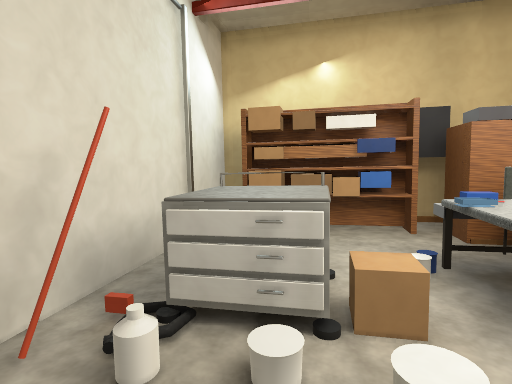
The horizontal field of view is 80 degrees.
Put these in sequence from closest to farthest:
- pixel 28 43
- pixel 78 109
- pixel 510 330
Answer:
pixel 510 330
pixel 28 43
pixel 78 109

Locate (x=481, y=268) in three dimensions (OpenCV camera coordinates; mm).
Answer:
(2660, 903, 3583)

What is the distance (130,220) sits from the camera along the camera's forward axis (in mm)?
3750

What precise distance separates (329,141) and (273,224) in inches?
145.76

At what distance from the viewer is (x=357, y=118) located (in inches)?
211.89

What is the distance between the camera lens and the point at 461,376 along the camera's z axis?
137.4cm

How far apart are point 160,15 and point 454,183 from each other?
17.616ft

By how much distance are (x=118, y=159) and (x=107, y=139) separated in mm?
273

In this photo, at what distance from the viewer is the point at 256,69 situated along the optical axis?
693.7 cm

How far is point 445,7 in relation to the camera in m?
6.021

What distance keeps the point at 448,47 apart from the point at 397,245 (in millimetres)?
4314

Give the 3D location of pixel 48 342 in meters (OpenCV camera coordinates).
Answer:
(-1.532, 1.111, 2.243)

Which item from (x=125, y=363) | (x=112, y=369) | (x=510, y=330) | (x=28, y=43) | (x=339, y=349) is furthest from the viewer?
(x=28, y=43)

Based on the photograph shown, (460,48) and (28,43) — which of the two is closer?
(28,43)

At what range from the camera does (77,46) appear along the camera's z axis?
294.6 cm

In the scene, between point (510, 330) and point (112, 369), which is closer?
point (112, 369)

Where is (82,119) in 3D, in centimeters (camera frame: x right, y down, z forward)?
(-171.7, -71.8, 300.6)

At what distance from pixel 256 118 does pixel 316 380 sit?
4.607m

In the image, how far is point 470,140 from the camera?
454.8 centimetres

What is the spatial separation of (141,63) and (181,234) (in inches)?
108.02

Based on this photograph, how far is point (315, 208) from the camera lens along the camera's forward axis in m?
2.154

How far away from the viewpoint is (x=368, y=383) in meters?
1.757

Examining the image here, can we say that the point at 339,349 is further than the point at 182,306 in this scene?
No
